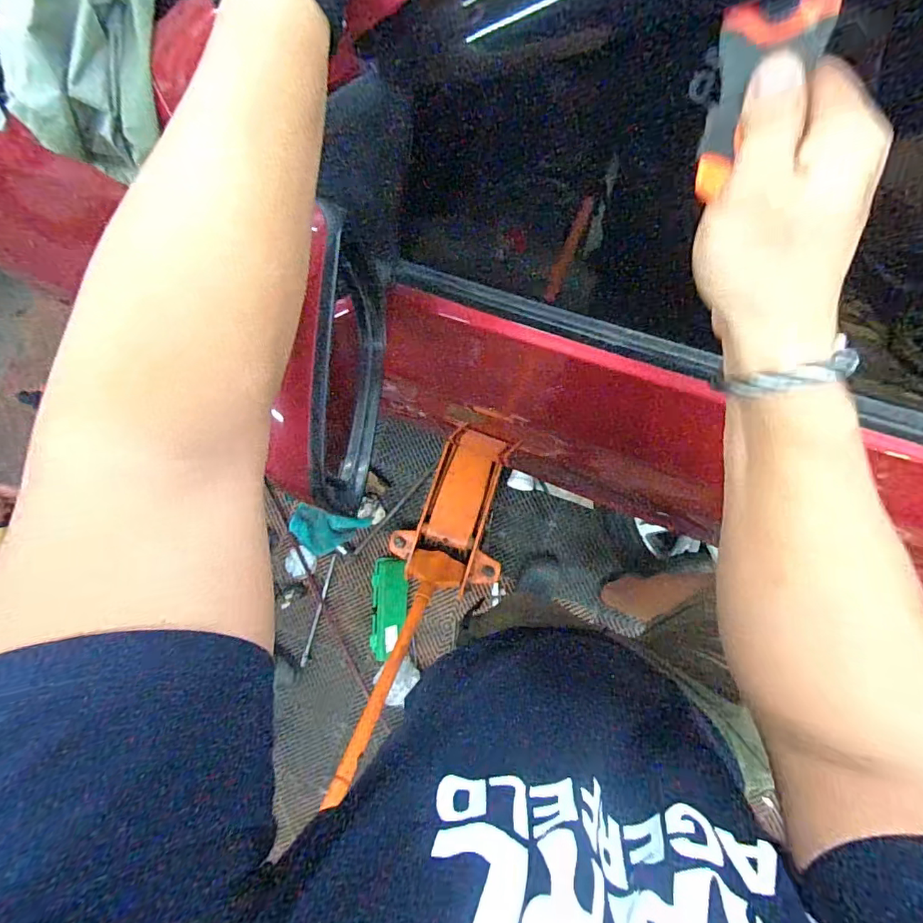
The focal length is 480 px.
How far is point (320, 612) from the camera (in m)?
1.52
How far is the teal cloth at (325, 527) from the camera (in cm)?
152.3
